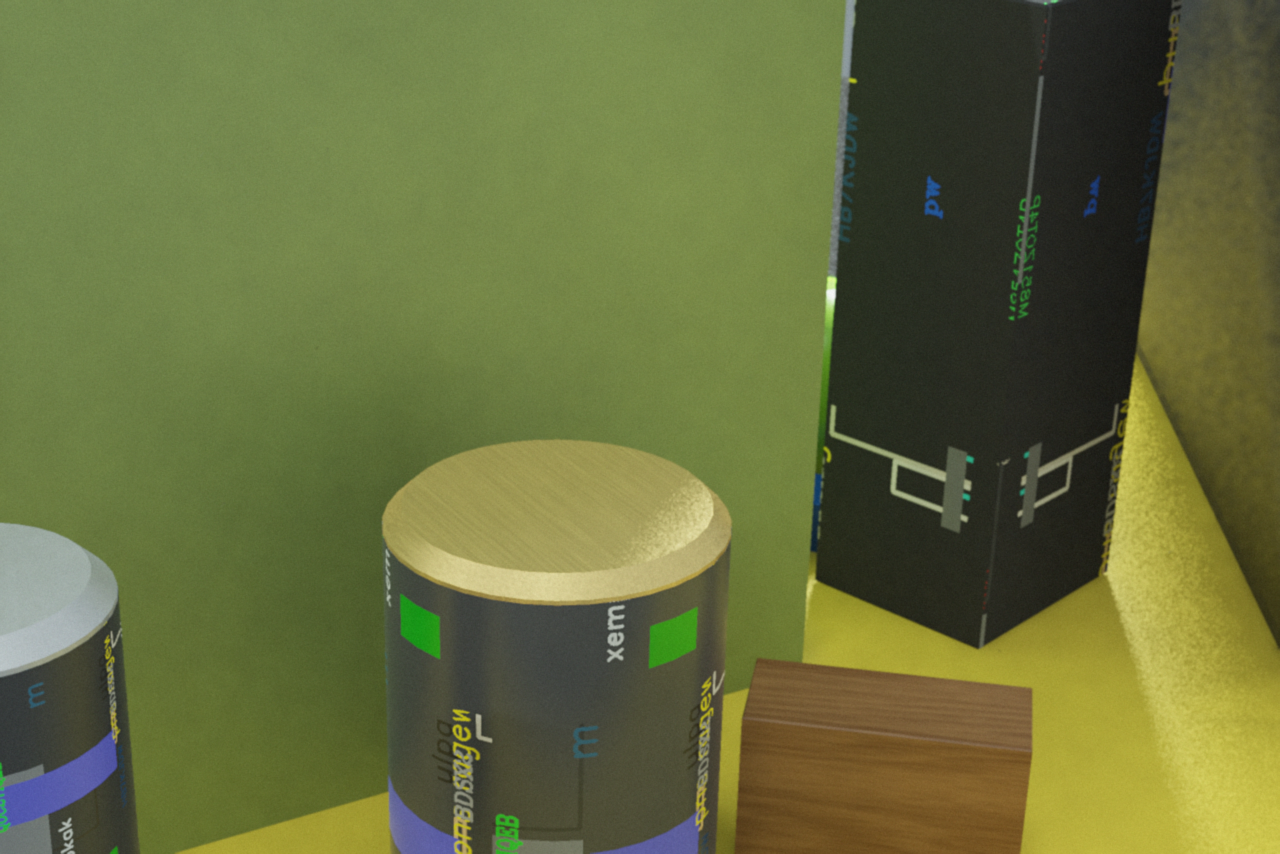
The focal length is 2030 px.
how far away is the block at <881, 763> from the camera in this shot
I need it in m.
0.471m.
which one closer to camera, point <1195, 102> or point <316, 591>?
Point <316, 591>.
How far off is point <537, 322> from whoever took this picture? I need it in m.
0.496m.
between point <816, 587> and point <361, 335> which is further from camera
Point <816, 587>.
